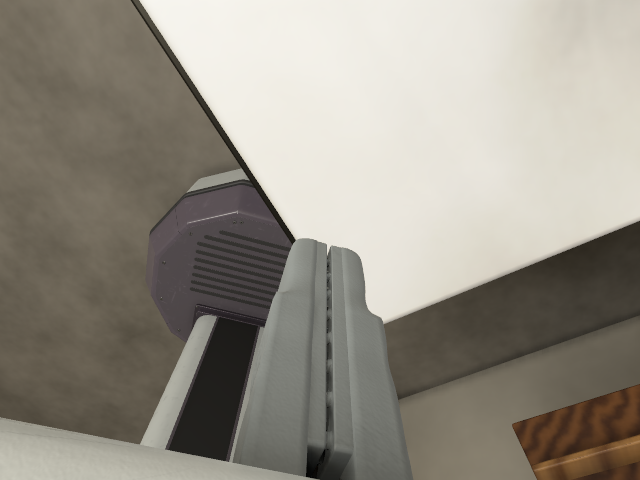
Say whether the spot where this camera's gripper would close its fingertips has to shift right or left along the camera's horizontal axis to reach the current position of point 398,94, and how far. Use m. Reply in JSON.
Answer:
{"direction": "right", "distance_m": 0.058}

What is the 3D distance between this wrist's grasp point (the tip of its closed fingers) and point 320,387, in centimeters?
7.8

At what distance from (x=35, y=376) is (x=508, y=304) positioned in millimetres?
1720

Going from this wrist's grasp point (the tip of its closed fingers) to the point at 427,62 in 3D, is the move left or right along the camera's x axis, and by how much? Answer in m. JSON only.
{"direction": "right", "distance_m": 0.077}

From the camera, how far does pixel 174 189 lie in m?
1.10

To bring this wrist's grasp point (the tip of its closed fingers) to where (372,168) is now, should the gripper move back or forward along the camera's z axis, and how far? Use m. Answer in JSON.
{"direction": "forward", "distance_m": 0.170}

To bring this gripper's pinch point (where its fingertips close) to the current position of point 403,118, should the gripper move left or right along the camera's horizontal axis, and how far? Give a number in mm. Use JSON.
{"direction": "right", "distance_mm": 64}

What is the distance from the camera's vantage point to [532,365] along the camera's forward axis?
132.3cm

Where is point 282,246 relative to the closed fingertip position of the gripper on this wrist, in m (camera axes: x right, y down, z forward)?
(-0.086, 0.013, 0.750)

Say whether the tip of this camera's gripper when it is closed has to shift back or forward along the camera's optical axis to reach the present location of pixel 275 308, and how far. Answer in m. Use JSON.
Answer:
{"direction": "back", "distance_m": 0.058}

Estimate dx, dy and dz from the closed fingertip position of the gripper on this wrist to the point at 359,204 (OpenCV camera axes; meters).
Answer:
(0.033, -0.032, 0.185)

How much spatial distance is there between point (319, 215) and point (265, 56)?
0.427 feet

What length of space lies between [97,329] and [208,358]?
72.7 cm

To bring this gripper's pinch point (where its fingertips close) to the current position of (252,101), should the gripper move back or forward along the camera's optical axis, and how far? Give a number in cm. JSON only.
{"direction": "forward", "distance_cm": 14.7}

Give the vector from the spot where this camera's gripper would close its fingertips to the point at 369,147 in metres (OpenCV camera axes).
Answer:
(0.039, -0.075, 0.162)

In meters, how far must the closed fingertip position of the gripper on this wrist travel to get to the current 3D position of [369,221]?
0.20

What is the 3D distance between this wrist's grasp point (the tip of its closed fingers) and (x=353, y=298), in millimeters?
48

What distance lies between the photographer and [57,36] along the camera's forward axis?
36.59 inches

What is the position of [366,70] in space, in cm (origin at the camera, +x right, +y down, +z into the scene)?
(3.4, -12.3, 28.2)

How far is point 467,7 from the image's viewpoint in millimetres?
263
